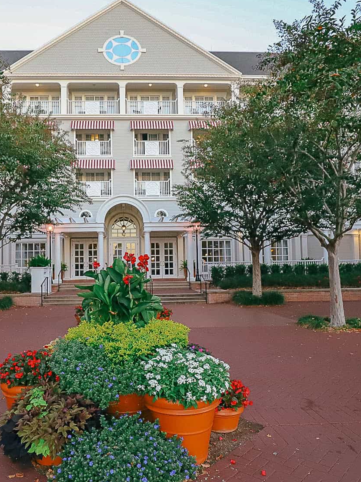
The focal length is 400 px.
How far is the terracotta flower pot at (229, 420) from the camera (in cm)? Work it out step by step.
Edges: (212, 431), (243, 407)
True size: about 39.0 cm
Size in pixels = sqrt((243 - 212)^2 + (431 - 407)^2) = 39 px
Depth = focal length * true size / size in pixels = 400 * 39.0 / 39 = 400.0 cm
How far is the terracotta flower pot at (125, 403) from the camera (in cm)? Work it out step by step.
Edges: (107, 409), (144, 404)
True size: about 34.1 cm
Size in pixels = sqrt((144 - 107)^2 + (409 - 404)^2) = 37 px
Depth = focal length * true size / size in pixels = 400 * 34.1 / 37 = 368.6 cm
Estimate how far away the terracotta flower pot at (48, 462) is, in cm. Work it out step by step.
Edges: (35, 461), (61, 461)
True size: about 21.5 cm
Size in pixels = 61 - 35 = 26 px
Depth = focal length * true size / size in pixels = 400 * 21.5 / 26 = 330.8 cm
